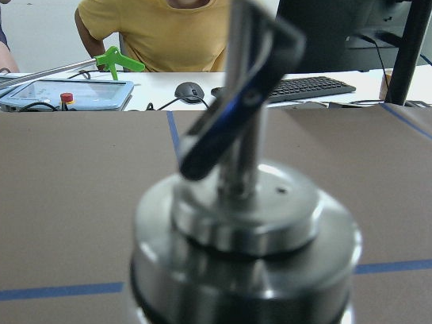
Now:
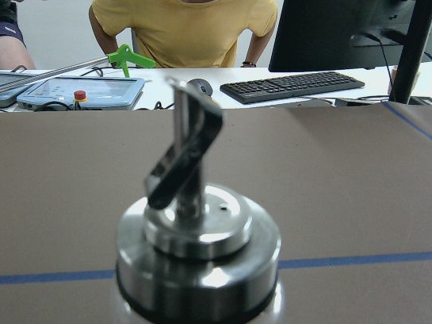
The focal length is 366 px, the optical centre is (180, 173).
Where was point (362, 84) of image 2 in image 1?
[353, 89]
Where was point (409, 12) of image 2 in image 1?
[404, 13]
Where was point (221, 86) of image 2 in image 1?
[212, 90]
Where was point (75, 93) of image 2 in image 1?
[62, 95]
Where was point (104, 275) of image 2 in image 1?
[97, 289]
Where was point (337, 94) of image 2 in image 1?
[329, 98]
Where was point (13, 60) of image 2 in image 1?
out of view
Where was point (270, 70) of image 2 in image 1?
hidden
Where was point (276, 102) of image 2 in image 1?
[268, 105]
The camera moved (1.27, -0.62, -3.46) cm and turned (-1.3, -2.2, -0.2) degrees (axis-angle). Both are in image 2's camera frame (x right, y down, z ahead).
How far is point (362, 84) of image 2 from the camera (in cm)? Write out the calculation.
Match in image 1: (353, 89)
Lens distortion: small
Without the rotation = (353, 89) rotated by (1.3, 2.2, 0.2) degrees = (372, 79)
Disparity in x = 372 − 362 = 10 px
Pixels from centre = 372 − 180 = 192 px
Depth = (focal length × move right − pixels from centre × move ahead) / disparity = (366 × 1.27 − 192 × (-3.46)) / 10 = (464.82 − (-664.32)) / 10 = 1129.14 / 10 = 112.9 cm
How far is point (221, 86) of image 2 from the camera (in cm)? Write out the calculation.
Match in image 1: (212, 90)
Lens distortion: small
Without the rotation = (212, 90) rotated by (1.3, 2.2, 0.2) degrees = (227, 81)
Disparity in x = 227 − 221 = 6 px, too small to triangulate
Estimated depth ≈ 108.6 cm
